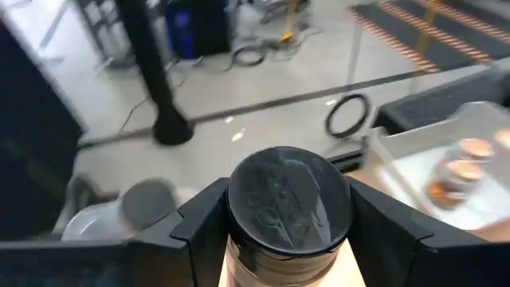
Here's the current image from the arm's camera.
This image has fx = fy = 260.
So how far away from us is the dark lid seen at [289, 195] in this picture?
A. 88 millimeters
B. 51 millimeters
A
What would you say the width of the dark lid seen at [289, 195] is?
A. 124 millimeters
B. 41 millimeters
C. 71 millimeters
B
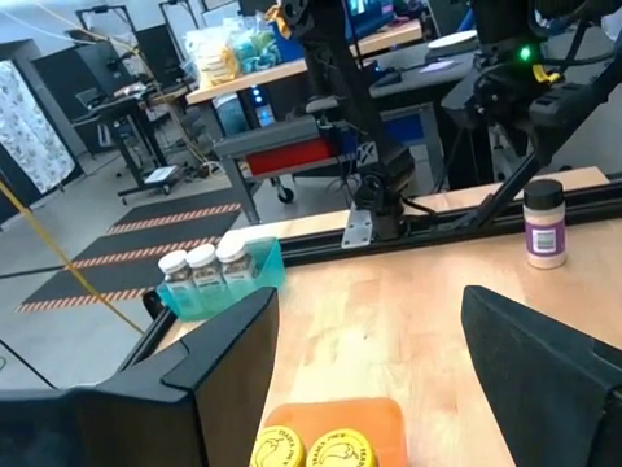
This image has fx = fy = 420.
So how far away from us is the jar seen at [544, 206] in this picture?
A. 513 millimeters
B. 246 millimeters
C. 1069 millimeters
A
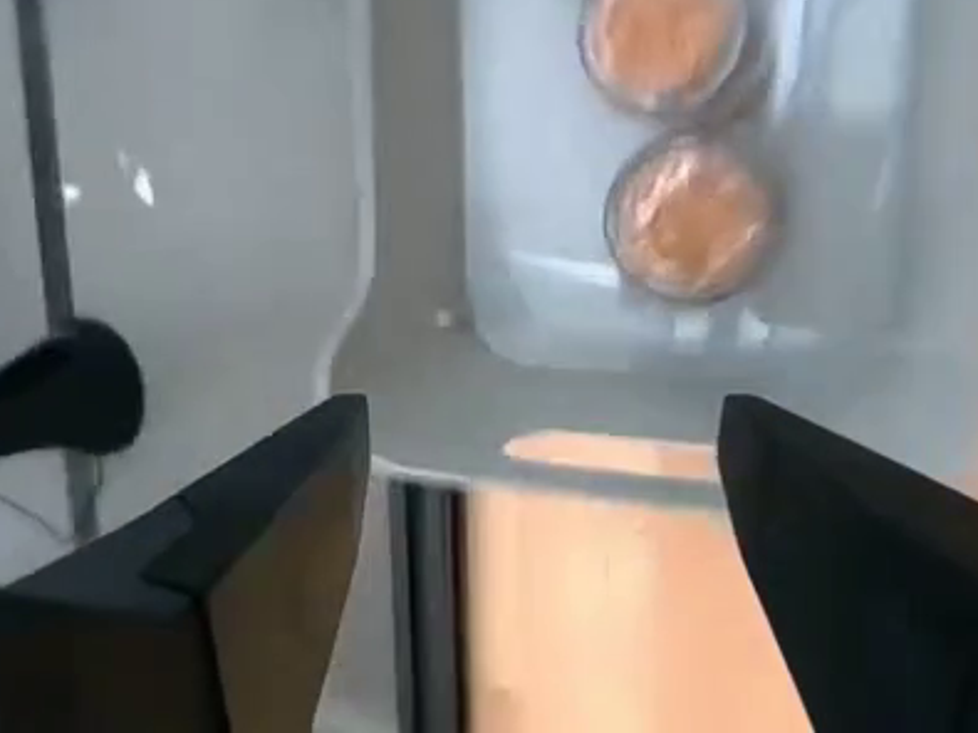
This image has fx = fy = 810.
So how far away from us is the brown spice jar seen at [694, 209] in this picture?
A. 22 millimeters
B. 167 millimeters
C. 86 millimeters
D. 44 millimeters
B
